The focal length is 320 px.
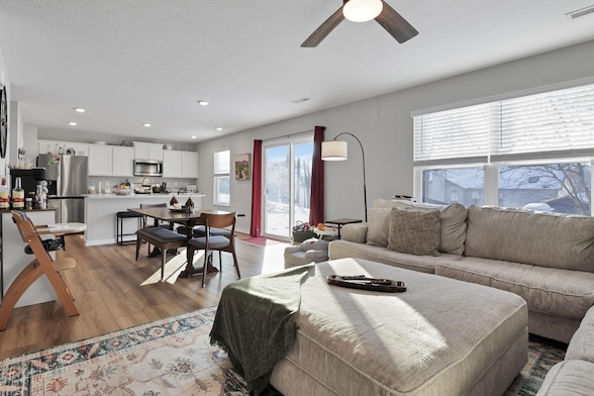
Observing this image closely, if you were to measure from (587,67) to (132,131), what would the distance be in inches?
320

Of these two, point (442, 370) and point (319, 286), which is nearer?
point (442, 370)

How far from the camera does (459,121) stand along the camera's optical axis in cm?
389

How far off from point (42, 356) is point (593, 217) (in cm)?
407

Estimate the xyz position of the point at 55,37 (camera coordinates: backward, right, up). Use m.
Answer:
(-2.81, -2.21, 1.46)

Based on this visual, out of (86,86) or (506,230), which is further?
(86,86)

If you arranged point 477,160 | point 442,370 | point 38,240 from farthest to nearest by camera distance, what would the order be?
point 477,160
point 38,240
point 442,370

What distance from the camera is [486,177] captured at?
369 cm

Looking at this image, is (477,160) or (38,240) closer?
(38,240)

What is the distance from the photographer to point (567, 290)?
2103mm

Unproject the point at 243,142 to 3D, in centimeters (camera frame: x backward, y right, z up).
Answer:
(-744, -126, 131)

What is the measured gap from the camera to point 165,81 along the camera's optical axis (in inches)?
158

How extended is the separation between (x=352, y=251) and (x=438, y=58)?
87.1 inches

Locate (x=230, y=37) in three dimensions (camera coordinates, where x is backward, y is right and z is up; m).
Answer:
(-2.84, -0.60, 1.46)

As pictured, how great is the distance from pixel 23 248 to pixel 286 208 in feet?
14.2

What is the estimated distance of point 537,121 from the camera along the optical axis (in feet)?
10.8

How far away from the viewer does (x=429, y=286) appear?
192 centimetres

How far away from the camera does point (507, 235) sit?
9.25 feet

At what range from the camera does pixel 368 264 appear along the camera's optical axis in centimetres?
243

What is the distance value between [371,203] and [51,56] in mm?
4261

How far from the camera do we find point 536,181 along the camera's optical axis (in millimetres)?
3383

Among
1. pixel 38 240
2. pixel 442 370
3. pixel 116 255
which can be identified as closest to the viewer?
pixel 442 370

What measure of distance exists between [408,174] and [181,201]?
453 centimetres
